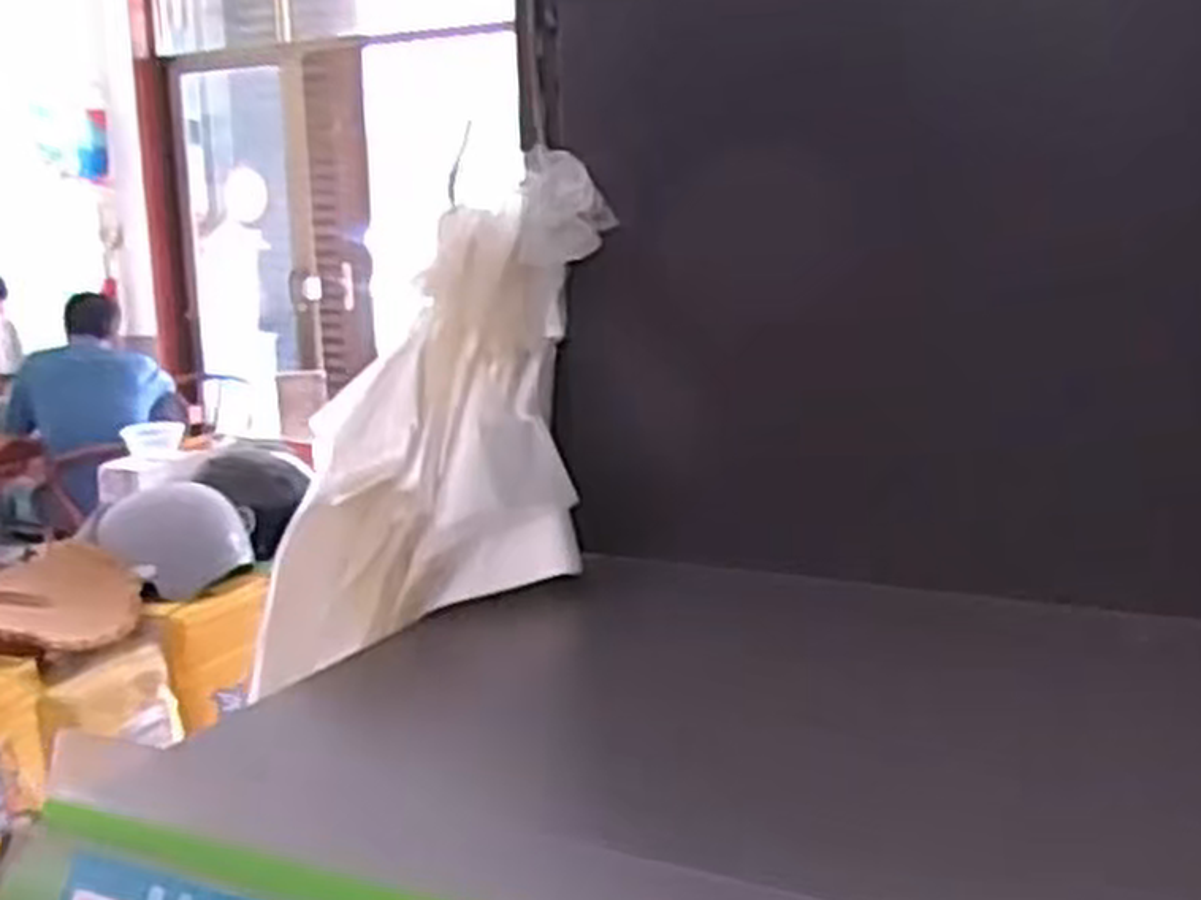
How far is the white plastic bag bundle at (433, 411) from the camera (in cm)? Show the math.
Opposite edges: (568, 152), (252, 701)
Actual size ≈ 22.1 cm
Apparent size = √((568 − 252)² + (701 − 152)²) = 633 px
Focal length ≈ 1250 px
Distance from the camera = focal length × actual size / apparent size = 1250 × 22.1 / 633 = 43.6 cm
